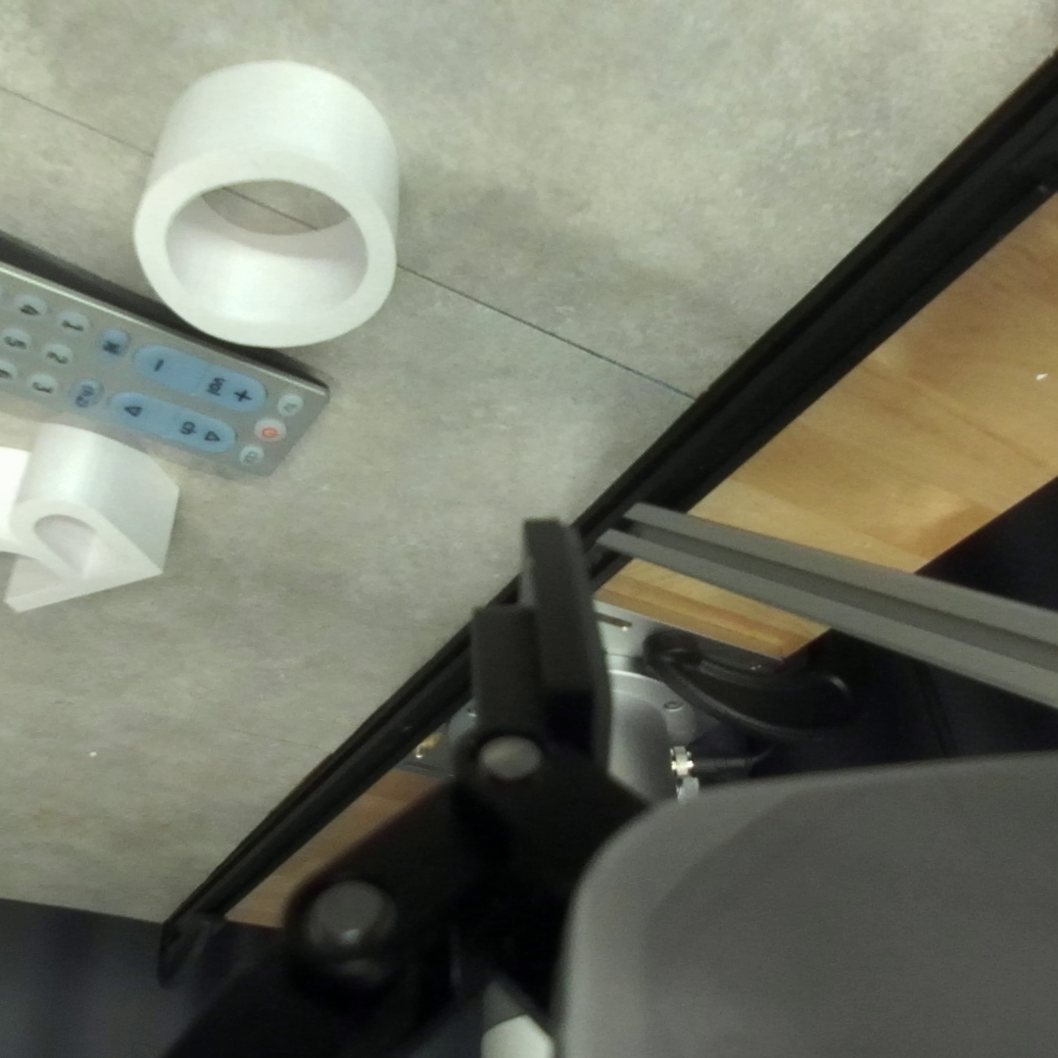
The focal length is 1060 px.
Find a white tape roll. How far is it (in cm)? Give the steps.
Position in the image: (267, 122)
Edge pixels: (260, 345), (273, 62)
Span in the image = sqrt((273 - 260)**2 + (345 - 62)**2) = 283 px
Real span ~ 7.2 cm
Distance = focal length * real span / span in the image = 1060 * 7.2 / 283 = 27.0 cm
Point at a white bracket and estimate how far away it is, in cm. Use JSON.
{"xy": [65, 501], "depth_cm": 34.5}
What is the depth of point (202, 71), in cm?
27.4
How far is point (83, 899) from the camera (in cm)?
74.4
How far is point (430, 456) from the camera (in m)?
0.39
